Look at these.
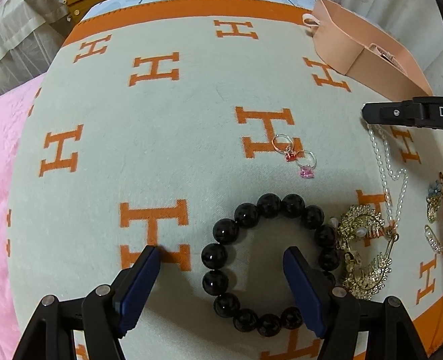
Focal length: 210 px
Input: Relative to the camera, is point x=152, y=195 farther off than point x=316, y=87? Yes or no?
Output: No
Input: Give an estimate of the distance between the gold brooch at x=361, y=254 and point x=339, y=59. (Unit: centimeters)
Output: 19.3
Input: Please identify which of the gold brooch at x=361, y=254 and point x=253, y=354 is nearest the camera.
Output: point x=253, y=354
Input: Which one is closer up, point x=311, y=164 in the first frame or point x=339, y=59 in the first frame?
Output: point x=311, y=164 in the first frame
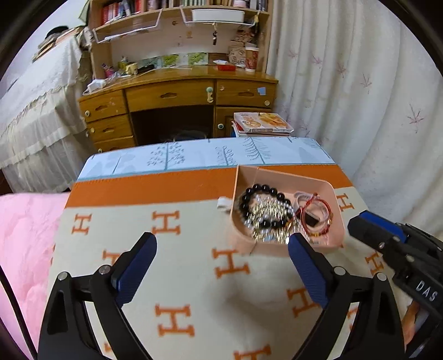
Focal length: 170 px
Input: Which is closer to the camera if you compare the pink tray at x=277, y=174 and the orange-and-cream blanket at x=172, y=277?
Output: orange-and-cream blanket
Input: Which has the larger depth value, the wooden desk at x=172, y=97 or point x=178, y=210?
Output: wooden desk at x=172, y=97
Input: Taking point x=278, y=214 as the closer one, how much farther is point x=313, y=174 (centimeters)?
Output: 9.9
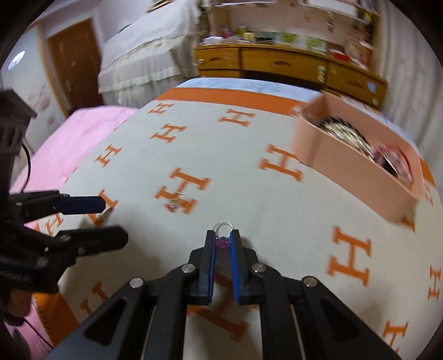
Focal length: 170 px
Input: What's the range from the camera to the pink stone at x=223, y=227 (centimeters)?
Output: 13.7
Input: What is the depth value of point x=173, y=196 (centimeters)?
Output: 16.3
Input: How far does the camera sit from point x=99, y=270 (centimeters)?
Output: 11.8
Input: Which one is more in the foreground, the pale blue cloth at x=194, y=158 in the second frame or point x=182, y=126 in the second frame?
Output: pale blue cloth at x=194, y=158 in the second frame
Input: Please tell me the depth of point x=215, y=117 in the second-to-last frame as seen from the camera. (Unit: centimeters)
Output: 90.7
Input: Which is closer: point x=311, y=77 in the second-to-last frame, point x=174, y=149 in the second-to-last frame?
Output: point x=174, y=149 in the second-to-last frame
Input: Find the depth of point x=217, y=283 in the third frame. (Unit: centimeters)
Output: 11.0
